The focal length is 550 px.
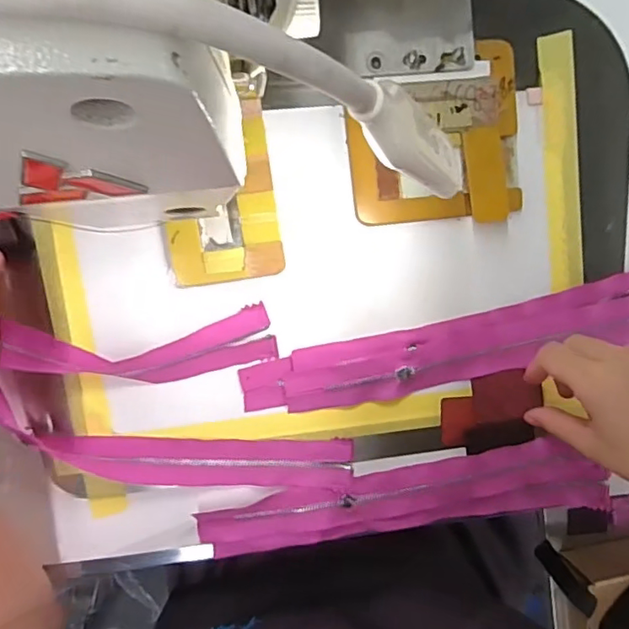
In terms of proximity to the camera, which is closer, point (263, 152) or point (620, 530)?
point (263, 152)

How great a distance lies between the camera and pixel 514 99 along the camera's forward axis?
376 millimetres

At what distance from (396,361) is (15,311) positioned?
9.84 inches

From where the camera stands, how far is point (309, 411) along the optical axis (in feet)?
1.232

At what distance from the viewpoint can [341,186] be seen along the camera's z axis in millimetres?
374

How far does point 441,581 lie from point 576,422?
0.169 metres

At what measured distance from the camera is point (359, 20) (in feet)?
1.209

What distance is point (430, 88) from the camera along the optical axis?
0.371 m

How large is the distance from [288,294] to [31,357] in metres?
0.168

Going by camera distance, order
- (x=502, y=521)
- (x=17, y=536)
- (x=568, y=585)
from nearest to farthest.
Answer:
1. (x=17, y=536)
2. (x=502, y=521)
3. (x=568, y=585)

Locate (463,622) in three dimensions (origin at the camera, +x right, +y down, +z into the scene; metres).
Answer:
(0.094, 0.195, 0.324)

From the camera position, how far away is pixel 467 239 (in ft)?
1.239

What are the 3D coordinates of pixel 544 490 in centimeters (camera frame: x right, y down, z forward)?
(16.9, 12.9, 38.4)

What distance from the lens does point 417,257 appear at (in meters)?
0.378

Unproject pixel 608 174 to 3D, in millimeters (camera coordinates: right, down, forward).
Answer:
(205, -96, 383)

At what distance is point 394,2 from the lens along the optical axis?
0.369 metres

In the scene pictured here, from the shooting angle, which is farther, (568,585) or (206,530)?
(568,585)

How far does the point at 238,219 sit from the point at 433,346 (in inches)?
6.09

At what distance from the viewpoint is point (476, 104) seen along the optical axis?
37.1 centimetres

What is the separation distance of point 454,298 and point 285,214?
0.128 meters

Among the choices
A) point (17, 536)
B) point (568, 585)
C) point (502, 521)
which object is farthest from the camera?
point (568, 585)

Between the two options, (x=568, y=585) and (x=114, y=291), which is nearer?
(x=114, y=291)

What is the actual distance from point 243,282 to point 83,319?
10.6 centimetres
